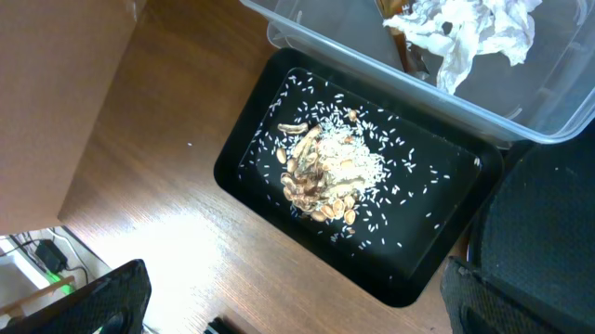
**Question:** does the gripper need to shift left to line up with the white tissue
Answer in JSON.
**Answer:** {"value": false}

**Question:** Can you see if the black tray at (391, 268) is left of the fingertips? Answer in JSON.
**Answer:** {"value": false}

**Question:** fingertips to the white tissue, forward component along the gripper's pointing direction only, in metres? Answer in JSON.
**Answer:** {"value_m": 0.239}

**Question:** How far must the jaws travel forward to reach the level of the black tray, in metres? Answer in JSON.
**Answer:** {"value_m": 0.185}

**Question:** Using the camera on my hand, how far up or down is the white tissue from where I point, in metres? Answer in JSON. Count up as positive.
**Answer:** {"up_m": 0.071}

